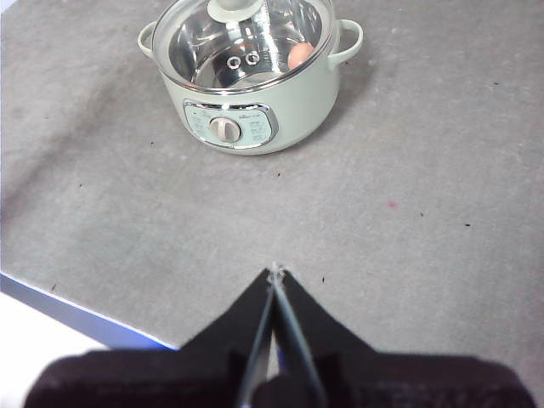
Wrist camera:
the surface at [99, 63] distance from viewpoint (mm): 712
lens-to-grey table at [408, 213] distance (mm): 478
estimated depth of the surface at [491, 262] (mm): 434
